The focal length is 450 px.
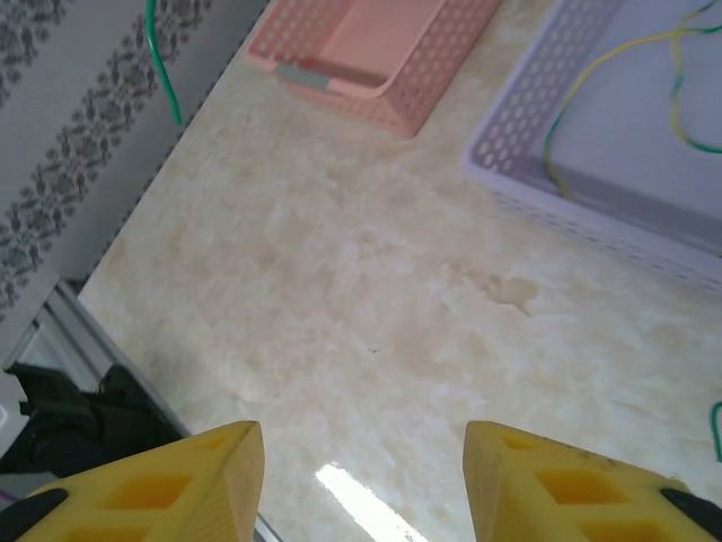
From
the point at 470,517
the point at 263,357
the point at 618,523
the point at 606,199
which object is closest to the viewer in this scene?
the point at 618,523

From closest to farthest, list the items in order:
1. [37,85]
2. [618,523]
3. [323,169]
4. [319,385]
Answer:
[618,523] < [319,385] < [323,169] < [37,85]

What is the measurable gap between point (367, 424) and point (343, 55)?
0.417 m

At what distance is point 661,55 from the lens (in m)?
0.356

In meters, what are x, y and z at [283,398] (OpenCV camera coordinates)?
(-0.073, 0.115, 0.417)

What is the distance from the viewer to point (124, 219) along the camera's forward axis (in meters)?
0.686

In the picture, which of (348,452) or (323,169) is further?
(323,169)

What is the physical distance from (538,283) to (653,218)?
93 millimetres

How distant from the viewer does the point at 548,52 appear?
337 millimetres

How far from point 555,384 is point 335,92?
307mm

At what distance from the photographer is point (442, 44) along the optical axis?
0.401 m

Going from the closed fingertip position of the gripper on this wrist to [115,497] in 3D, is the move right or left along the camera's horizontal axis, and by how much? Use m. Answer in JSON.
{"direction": "left", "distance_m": 0.037}

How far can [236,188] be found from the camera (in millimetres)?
542

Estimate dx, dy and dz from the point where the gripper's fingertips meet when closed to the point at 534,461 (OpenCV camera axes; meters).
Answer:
(0.027, -0.005, -0.022)

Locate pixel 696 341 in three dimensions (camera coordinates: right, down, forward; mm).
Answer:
(221, 43, 289)

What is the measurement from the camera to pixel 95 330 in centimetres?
57.8

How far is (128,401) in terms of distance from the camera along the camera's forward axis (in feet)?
1.608

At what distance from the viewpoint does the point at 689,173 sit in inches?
12.61

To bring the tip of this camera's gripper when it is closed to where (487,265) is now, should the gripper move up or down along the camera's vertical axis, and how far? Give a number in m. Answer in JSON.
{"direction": "up", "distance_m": 0.044}

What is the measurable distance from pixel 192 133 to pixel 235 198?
0.526ft

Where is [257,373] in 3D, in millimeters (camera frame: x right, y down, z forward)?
(-103, 96, 440)

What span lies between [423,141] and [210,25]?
17.06 inches

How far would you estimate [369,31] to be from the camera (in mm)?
520

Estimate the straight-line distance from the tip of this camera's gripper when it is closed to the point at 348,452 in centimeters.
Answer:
30.1

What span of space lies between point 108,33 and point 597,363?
67.3cm

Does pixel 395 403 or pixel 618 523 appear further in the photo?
pixel 395 403
